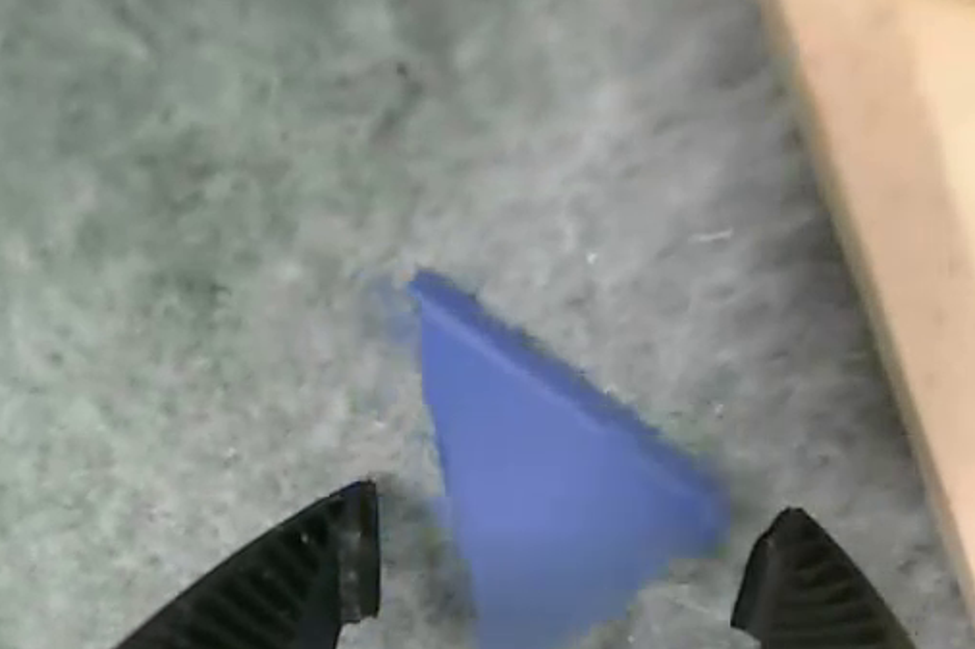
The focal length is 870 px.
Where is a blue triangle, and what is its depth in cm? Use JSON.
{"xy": [573, 503], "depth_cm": 12.2}
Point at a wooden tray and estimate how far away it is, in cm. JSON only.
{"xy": [912, 64], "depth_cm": 8.5}
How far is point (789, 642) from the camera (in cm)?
9.5
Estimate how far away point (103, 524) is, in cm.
12.9
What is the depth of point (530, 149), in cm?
10.1
